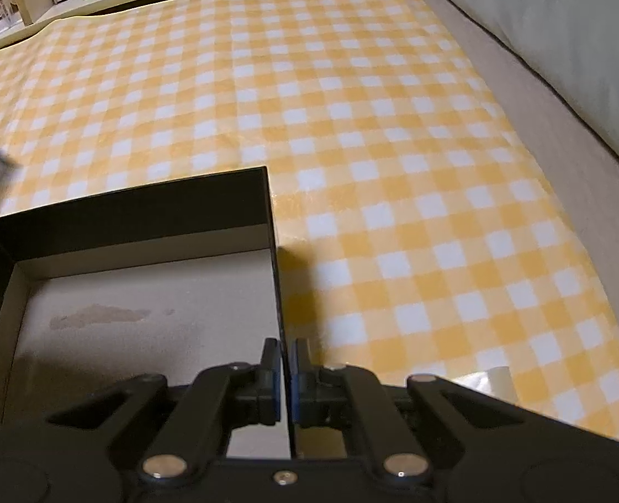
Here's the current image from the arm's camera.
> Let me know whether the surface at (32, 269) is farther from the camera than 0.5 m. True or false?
False.
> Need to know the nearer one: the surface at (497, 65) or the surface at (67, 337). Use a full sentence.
Of the surface at (67, 337) and the surface at (497, 65), the one nearer the lens is the surface at (67, 337).
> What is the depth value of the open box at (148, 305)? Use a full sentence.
The camera is separated from the open box at (148, 305) by 0.239 m.
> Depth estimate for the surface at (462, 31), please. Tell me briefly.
The surface at (462, 31) is at a depth of 0.428 m.
